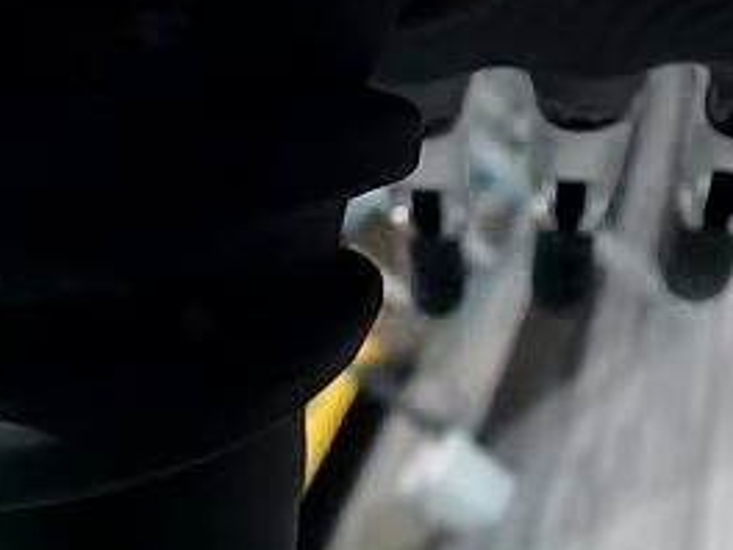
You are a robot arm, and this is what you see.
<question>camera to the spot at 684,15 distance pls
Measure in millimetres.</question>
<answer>80 millimetres</answer>
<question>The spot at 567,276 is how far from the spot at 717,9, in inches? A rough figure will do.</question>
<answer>4 inches</answer>
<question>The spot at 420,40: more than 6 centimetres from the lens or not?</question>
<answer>yes</answer>
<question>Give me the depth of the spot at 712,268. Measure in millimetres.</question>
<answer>174 millimetres</answer>
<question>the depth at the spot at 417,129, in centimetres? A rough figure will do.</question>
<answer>7 centimetres</answer>
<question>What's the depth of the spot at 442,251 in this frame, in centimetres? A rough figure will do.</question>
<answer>16 centimetres</answer>
